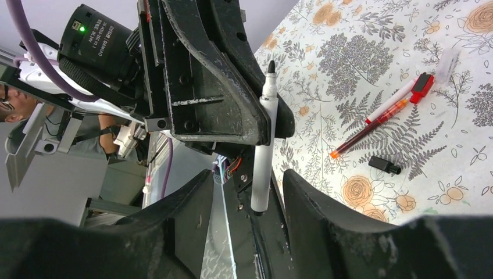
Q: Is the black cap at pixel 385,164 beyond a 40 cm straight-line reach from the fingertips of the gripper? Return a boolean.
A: False
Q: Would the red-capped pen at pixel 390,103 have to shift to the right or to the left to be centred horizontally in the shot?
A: Left
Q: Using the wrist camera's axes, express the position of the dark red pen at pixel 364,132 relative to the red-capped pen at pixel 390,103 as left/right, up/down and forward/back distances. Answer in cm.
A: Left 2.6 cm, down 3.6 cm, forward 1.4 cm
